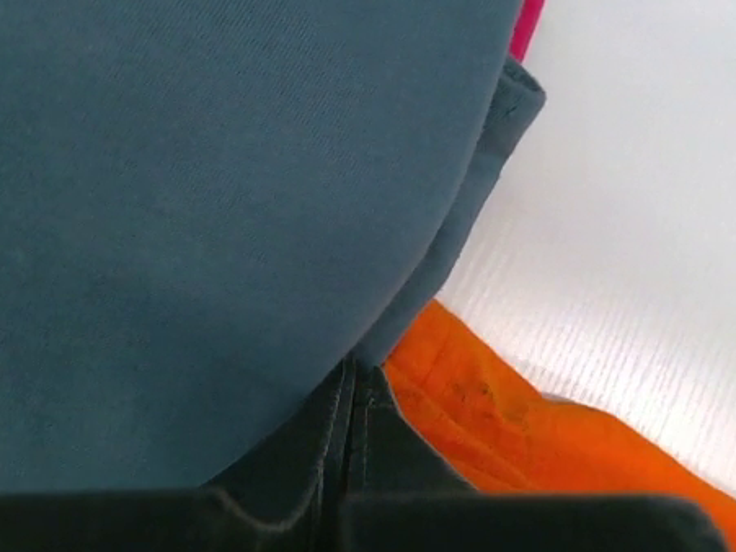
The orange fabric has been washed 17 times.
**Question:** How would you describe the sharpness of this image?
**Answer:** The image is somewhat soft, with little fine detail visible.

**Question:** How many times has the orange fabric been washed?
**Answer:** The orange fabric has been washed 17 times.

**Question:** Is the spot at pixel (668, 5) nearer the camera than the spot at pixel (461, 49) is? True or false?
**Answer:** false

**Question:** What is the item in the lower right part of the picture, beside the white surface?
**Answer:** A piece of orange fabric.

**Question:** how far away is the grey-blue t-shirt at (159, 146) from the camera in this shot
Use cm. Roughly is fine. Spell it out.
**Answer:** twelve centimetres

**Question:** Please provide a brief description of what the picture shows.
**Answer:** A close-up view shows grey-blue fabric on the left, orange fabric at the lower right and a bit of pink at the top, against a white surface, with dark gripper parts along the bottom edge.

